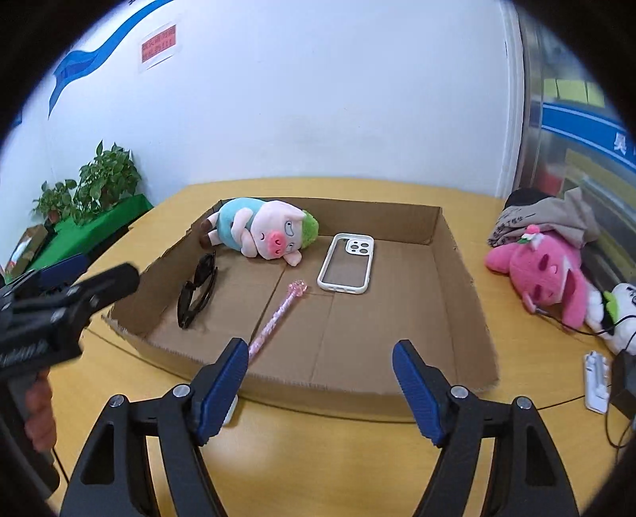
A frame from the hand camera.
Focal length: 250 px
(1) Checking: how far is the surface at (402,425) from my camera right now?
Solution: Roughly 20.5 cm.
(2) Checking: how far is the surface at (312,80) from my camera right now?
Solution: Roughly 63.6 cm.
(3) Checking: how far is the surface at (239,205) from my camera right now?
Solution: Roughly 40.0 cm.
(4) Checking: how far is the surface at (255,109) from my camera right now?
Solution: Roughly 72.5 cm.
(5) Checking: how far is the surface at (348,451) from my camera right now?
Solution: Roughly 19.0 cm.
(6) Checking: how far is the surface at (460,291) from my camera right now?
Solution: Roughly 27.9 cm.
